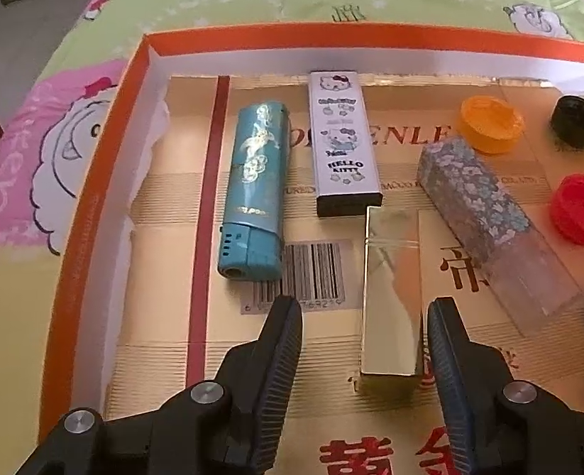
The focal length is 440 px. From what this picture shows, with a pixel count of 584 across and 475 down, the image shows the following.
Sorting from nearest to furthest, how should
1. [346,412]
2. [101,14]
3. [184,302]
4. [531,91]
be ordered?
[346,412] → [184,302] → [531,91] → [101,14]

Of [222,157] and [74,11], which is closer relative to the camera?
[222,157]

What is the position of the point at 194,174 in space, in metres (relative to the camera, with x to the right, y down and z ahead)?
(-0.043, -0.026, 0.184)

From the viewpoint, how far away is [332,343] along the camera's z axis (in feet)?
0.46

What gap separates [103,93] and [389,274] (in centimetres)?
18.7

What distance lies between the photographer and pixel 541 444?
6.1 centimetres

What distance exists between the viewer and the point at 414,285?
129 mm

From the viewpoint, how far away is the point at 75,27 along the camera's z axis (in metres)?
0.28

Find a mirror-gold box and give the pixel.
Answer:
(390, 290)

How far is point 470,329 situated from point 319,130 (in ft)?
0.33

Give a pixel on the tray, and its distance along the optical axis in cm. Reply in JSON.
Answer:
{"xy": [91, 206], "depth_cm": 14.6}

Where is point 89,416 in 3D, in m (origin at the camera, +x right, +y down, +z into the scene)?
(-0.041, 0.036, 0.076)

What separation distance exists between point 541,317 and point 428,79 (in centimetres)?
14.1

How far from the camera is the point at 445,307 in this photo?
0.363 feet

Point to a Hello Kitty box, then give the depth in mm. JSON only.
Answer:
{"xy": [344, 142], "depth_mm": 174}

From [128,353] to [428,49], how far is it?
19.3 cm

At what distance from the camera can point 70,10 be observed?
1.35 meters

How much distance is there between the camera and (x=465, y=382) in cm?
8.3

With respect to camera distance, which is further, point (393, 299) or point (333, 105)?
point (333, 105)

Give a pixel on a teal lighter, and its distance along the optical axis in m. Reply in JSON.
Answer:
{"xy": [254, 188], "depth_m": 0.163}

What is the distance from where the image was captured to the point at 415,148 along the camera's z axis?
0.19 meters

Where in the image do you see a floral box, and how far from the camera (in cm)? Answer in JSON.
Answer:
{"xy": [479, 198], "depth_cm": 14.6}
